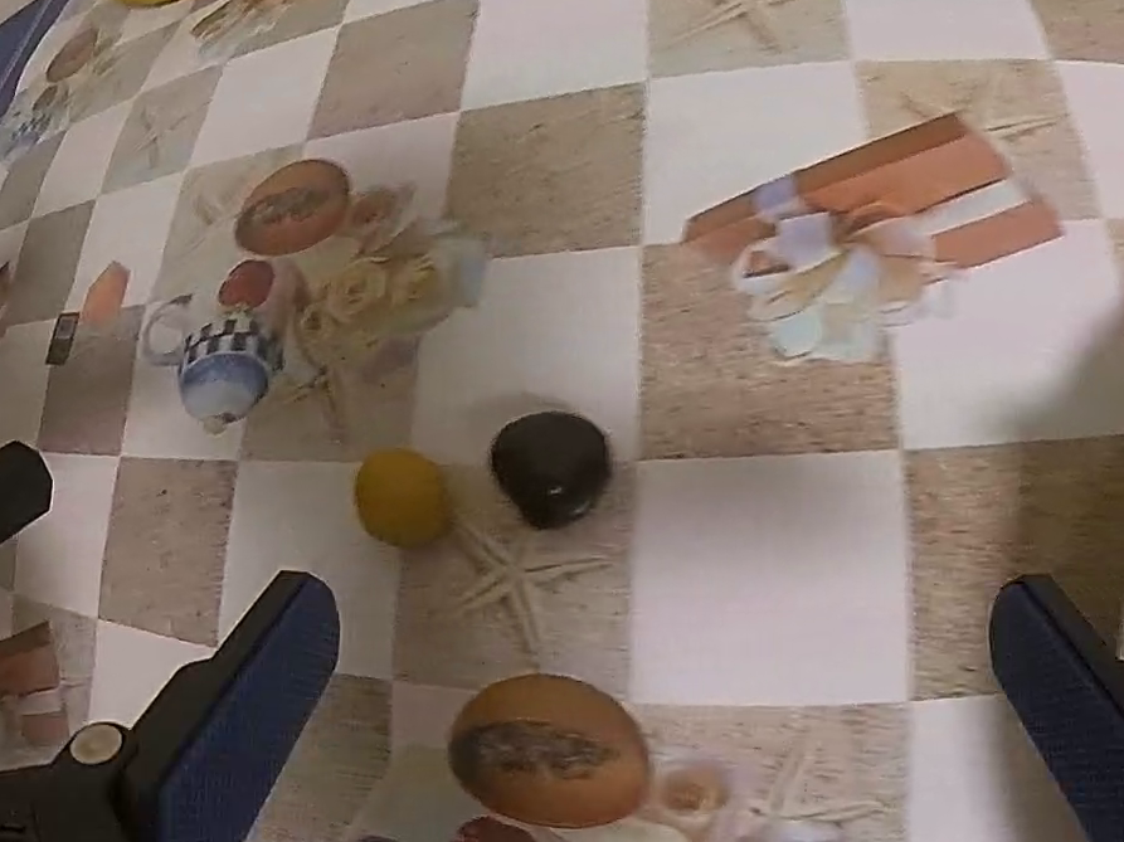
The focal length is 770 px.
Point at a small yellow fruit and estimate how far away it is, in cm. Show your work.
Location: (399, 490)
Edges: (402, 449), (402, 548)
Size in the image = 548 - 449 = 99 px
Actual size ≈ 2.5 cm
Depth = focal length * actual size / size in the image = 770 * 2.5 / 99 = 19.4 cm
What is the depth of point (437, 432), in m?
0.210
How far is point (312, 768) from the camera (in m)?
0.181
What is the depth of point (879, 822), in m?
0.151
